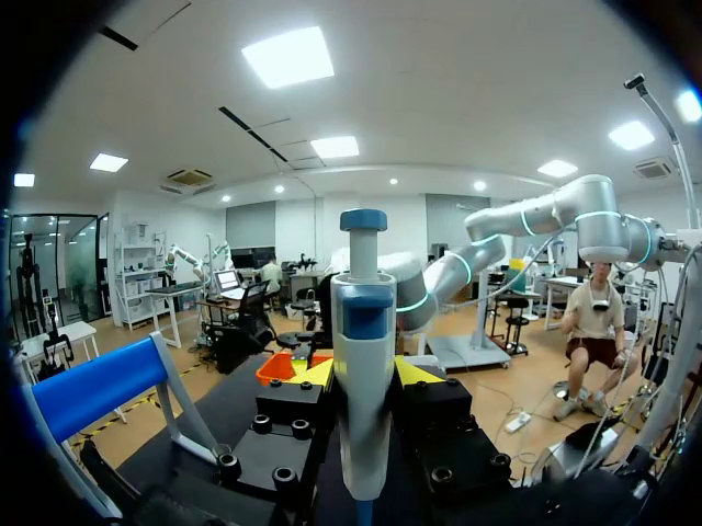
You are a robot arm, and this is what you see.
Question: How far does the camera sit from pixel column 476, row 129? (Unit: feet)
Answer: That's 7.2 feet.

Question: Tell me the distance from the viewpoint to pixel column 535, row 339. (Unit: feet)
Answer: Close to 8.1 feet.

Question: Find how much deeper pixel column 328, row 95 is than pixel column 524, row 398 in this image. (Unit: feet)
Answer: About 1.1 feet.

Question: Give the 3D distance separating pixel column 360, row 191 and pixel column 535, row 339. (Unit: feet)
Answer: Around 14.9 feet, point to point.

